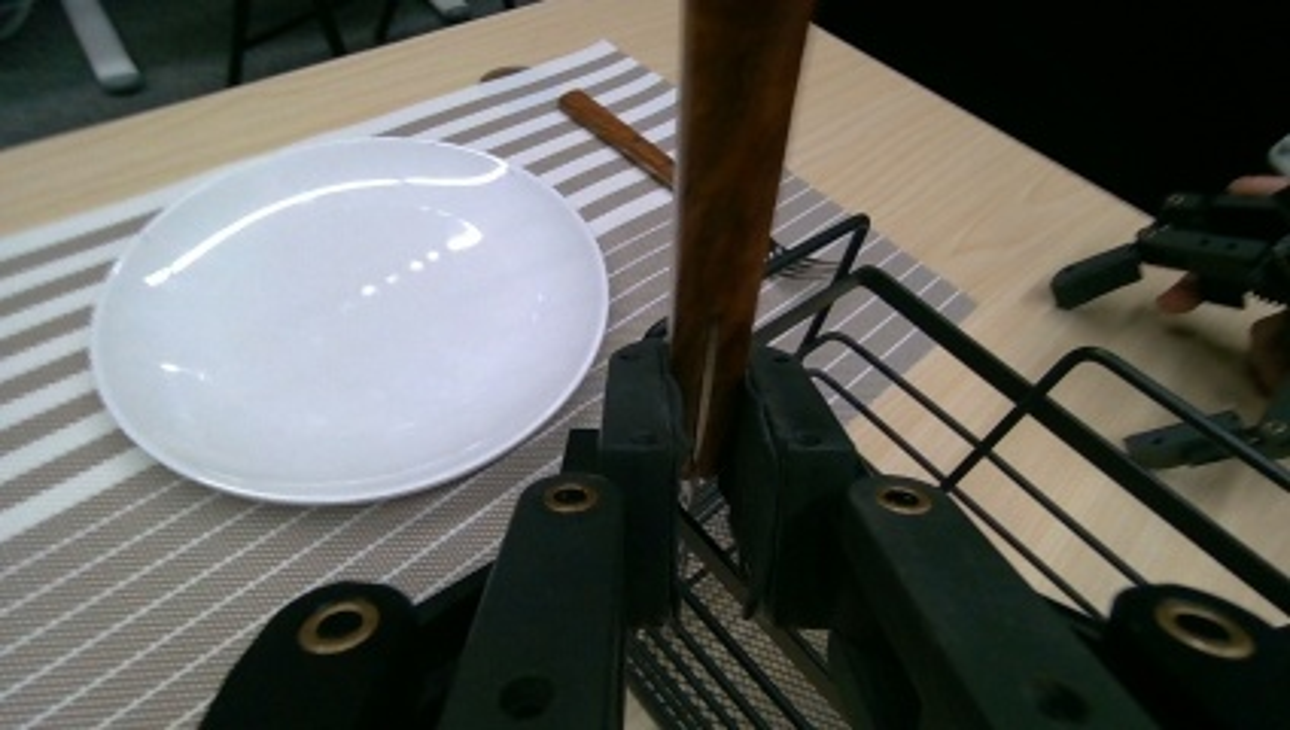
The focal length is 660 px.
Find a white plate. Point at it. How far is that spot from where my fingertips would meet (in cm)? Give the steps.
Where the fingertips would meet: at (701, 409), depth ≈ 11.4 cm
White plate: at (348, 305), depth ≈ 28.6 cm
Ahead = object depth - fingertip depth = 28.6 - 11.4 = 17.2 cm
Right of the fingertips ≈ -13.8 cm
Down from the fingertips ≈ -3.3 cm
Straight-line distance = sqrt(ahead^2 + right^2 + down^2) = sqrt(17.2^2 + (-13.8)^2 + (-3.3)^2) = 22.3 cm
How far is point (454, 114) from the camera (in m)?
0.385
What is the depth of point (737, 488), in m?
0.095
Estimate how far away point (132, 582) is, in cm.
21.3
